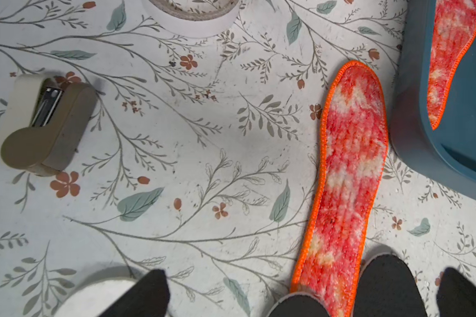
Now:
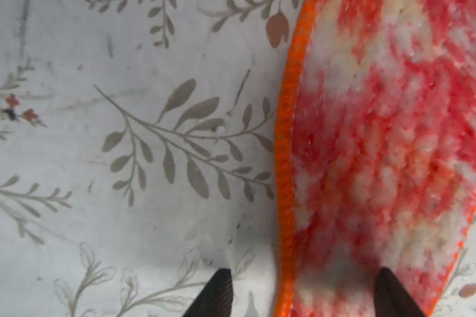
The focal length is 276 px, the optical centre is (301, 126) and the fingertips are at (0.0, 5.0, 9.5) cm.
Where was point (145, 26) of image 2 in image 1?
[258, 76]
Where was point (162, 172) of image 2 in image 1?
[257, 124]
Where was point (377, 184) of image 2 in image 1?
[353, 144]
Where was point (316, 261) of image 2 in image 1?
[334, 169]
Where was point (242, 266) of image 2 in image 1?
[284, 166]
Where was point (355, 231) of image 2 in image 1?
[347, 160]
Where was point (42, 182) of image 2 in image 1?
[211, 122]
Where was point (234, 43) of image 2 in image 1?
[287, 85]
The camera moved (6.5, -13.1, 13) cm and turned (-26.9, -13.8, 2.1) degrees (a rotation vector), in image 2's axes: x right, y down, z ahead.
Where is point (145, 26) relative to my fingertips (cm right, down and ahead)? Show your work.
In image 1: (258, 76)
Lens distortion: small
With the camera's turn undone = (258, 76) rotated by (26.9, 13.8, -2.1) degrees = (319, -81)
Disparity in x = 319 − 145 = 174 px
Pixels from centre = 319 − 301 = 18 px
Depth = (focal length × move right − pixels from centre × move ahead) / disparity = (276 × 6.5 − 18 × 13) / 174 = (1794 − 234) / 174 = 1560 / 174 = 9.0 cm
Right of the camera ≈ -5.1 cm
Down from the camera ≈ -3.1 cm
Offset = (right, down, depth) − fingertips = (-5.1, -3.1, 9.0) − (0.0, 5.0, 9.5) = (-5.1, -8.1, -0.5) cm
Would closing now pinch that exact spot? no
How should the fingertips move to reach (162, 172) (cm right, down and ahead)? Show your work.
In image 1: (257, 124)
Lens distortion: small
With the camera's turn undone = (257, 124) rotated by (26.9, 13.8, -2.1) degrees = (321, -16)
Disparity in y = -16 − 172 = -188 px
Pixels from centre = -16 − 126 = -142 px
Depth = (focal length × move down − pixels from centre × move ahead) / disparity = (276 × (-13.1) − (-142) × 13) / (-188) = (-3615.6 − (-1846)) / (-188) = -1769.6 / (-188) = 9.4 cm
Right of the camera = (x − centre x) × depth / focal length = (162 − 301) × 9.4 / 276 = -4.7 cm
Down from the camera = (y − centre y) × depth / focal length = (172 − 126) × 9.4 / 276 = 1.6 cm
Offset = (right, down, depth) − fingertips = (-4.7, 1.6, 9.4) − (0.0, 5.0, 9.5) = (-4.7, -3.4, -0.1) cm
Would closing now pinch that exact spot? no
